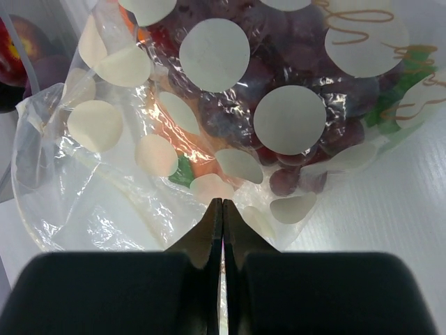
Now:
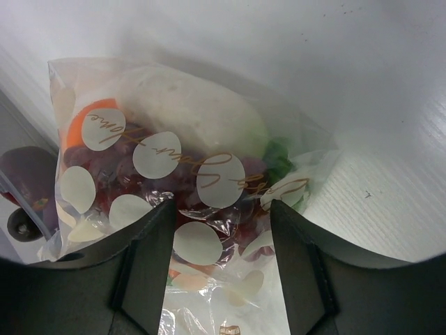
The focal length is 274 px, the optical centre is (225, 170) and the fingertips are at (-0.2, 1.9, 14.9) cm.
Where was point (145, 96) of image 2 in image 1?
out of view
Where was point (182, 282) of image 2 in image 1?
[204, 186]
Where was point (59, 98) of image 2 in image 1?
out of view
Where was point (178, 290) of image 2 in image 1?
[190, 196]
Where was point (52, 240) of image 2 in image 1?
[45, 93]
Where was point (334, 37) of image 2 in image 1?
out of view
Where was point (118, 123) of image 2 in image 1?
out of view
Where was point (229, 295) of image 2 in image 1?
[249, 219]
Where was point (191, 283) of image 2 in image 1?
[213, 191]
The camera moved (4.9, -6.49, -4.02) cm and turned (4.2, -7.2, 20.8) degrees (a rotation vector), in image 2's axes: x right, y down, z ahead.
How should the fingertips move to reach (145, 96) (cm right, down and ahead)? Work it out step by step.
Same point in image 1: out of view, so can't triangulate
Estimated depth ≈ 17.2 cm
Right of the camera = (x - centre x) × depth / focal length = (145 - 225) × 17.2 / 274 = -5.0 cm
Down from the camera = (y - centre y) × depth / focal length = (96 - 170) × 17.2 / 274 = -4.6 cm
Offset = (right, down, depth) - fingertips = (-5.0, -4.6, 17.2) - (-0.2, 1.9, 14.9) = (-4.8, -6.5, 2.3) cm
Would closing now pinch that exact spot? no
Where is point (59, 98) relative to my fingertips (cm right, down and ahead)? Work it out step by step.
Same point in image 1: out of view, so can't triangulate
Estimated depth ≈ 18.3 cm
Right of the camera ≈ -11.3 cm
Down from the camera ≈ -4.9 cm
Offset = (right, down, depth) - fingertips = (-11.3, -4.9, 18.3) - (-0.2, 1.9, 14.9) = (-11.1, -6.8, 3.4) cm
Would closing now pinch that exact spot? no
